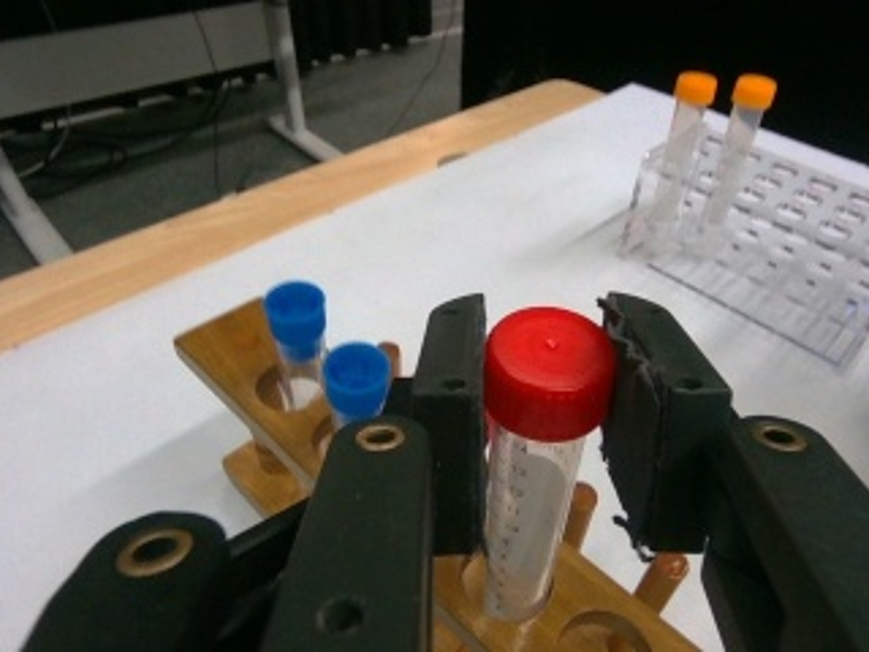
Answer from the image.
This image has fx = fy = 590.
Q: compared to the red cap @ [549, 359], is the orange cap @ [753, 91] farther from or closer to the camera?
A: Farther.
Q: In the wrist camera image, does the red cap @ [549, 359] need to be moved right or left to be at the orange cap @ [753, 91]?
A: Right.
Q: To land on the red cap @ [549, 359], should the orange cap @ [753, 91] move up or down on screen?
A: Down.
Q: Does the red cap @ [549, 359] stay within the width that fits between gripper fingers opened to 4.3 cm? Return a boolean.
A: True
